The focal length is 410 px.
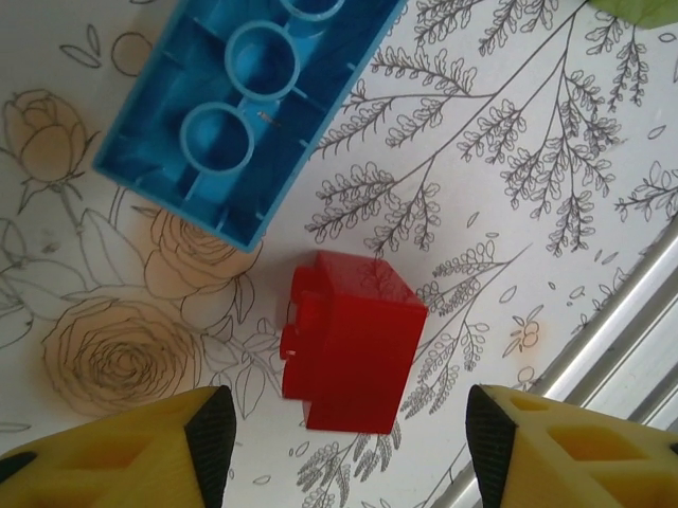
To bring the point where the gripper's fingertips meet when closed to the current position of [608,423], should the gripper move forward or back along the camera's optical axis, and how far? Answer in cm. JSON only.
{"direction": "back", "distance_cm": 2.4}

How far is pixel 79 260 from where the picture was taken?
98 millimetres

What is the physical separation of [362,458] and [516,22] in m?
0.13

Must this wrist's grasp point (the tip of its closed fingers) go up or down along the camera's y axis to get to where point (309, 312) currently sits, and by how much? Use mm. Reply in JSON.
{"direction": "up", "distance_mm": 22}

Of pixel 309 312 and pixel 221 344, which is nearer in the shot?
pixel 309 312

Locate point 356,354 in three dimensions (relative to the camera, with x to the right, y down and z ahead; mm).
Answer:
(3, 20, 83)

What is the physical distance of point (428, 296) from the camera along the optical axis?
0.386 feet

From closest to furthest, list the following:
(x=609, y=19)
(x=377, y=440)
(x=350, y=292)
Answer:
(x=350, y=292) → (x=609, y=19) → (x=377, y=440)

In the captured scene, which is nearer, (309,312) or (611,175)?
(309,312)

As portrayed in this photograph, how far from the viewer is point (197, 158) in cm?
7.6

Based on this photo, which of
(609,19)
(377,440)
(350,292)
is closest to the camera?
(350,292)

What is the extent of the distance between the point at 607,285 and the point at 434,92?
0.08m

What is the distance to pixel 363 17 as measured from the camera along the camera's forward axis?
0.07m

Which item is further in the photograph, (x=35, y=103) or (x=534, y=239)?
(x=534, y=239)

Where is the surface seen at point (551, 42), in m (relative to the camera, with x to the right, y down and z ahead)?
(0.052, -0.053, 0.102)

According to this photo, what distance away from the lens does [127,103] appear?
69mm

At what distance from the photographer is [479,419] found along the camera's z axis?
0.281 ft

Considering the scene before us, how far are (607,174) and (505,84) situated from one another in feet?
0.14

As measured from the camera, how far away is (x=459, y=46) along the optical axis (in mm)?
98

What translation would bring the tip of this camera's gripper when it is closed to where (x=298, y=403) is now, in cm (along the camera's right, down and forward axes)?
(-1.5, 0.9, 2.7)

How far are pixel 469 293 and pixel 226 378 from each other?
0.240ft

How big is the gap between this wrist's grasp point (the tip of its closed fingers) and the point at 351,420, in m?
0.006

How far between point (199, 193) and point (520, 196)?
0.08 m

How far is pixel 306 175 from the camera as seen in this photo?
101mm

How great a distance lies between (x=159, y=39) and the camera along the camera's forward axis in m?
0.07

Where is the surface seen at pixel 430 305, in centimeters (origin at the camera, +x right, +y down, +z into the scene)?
(2.5, 1.5, 11.8)

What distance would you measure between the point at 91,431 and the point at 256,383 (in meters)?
0.05
